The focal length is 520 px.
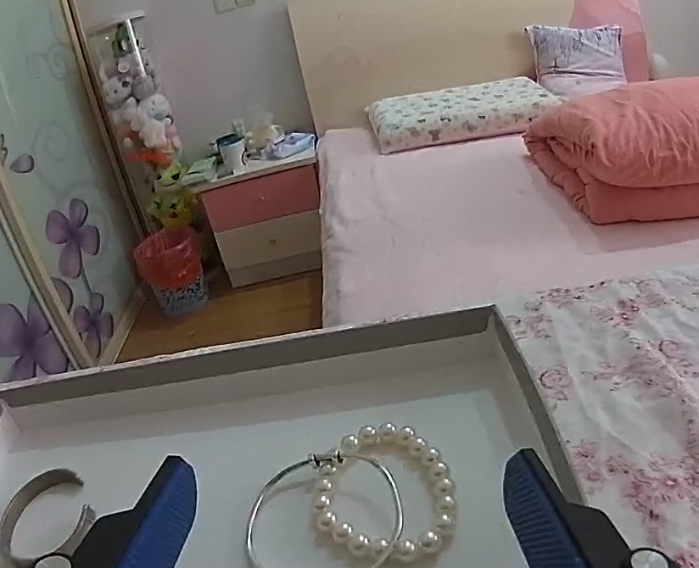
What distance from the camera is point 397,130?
1.644m

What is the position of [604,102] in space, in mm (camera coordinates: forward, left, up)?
(1073, -592, 436)

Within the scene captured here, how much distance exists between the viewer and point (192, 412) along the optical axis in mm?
283

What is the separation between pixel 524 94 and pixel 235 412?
1.738 meters

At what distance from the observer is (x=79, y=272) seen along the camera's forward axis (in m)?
1.674

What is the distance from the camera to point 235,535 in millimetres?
207

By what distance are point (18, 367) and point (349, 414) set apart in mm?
1389

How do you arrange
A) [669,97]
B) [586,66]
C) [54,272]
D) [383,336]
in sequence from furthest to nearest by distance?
[586,66] > [54,272] > [669,97] > [383,336]

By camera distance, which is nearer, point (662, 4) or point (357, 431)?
point (357, 431)

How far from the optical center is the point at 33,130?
4.899 feet

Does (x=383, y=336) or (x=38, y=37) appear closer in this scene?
(x=383, y=336)

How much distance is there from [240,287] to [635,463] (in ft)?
6.367

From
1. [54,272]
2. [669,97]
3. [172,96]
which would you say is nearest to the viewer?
[669,97]

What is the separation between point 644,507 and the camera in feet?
0.574

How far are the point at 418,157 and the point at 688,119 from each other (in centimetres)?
84.1

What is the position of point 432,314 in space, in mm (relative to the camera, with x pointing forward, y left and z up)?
(270, -43, -16)

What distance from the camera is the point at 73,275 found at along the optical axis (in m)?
1.636

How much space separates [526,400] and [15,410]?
314 millimetres

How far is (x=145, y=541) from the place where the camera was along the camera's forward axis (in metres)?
0.081

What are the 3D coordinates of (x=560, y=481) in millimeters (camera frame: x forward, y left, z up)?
(174, -79, -73)

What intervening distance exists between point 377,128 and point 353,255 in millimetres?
773

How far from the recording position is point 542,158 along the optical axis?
132.3 cm

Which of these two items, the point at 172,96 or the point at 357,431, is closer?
the point at 357,431
